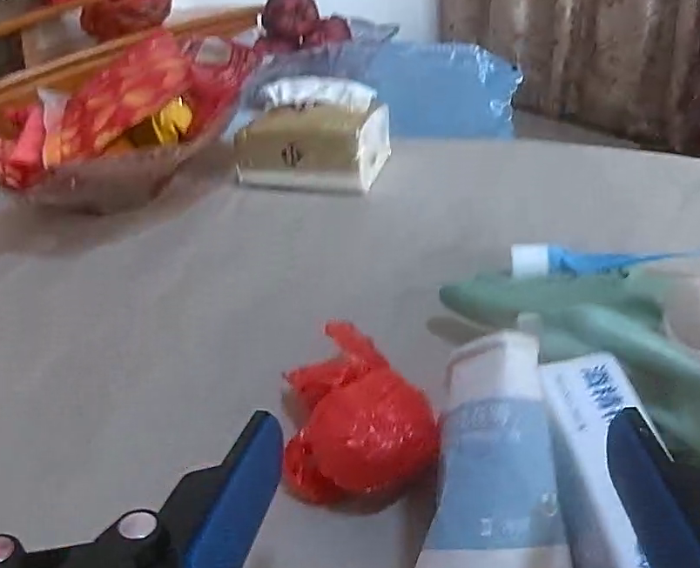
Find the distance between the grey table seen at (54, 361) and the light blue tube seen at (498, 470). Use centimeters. Approximately 27.5 centimeters
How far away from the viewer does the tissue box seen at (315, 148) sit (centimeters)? Approximately 42.5 centimeters
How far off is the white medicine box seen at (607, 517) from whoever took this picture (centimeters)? Approximately 12.9 centimeters
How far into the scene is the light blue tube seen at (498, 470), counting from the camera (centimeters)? Approximately 13.8 centimeters
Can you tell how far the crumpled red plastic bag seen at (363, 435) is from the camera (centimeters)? Approximately 19.3 centimeters
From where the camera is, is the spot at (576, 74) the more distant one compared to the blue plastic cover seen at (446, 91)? Yes
